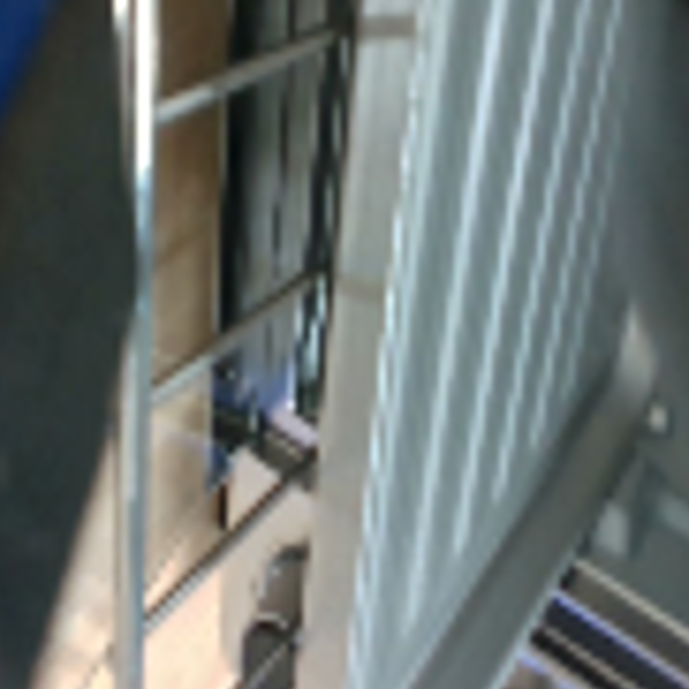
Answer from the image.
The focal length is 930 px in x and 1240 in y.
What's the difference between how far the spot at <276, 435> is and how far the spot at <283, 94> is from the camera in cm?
3.8 centimeters
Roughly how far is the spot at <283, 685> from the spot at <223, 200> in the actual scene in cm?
10.3 centimeters
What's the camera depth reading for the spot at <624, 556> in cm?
25.9 centimeters
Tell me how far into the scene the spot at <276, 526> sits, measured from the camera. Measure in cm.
28.1 centimeters
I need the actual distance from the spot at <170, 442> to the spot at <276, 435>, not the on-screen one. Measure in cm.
3.6 centimeters
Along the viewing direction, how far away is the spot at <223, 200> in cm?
26.2 centimeters
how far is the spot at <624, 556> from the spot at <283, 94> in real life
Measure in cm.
13.2 centimeters
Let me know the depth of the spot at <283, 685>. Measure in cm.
26.5 centimeters
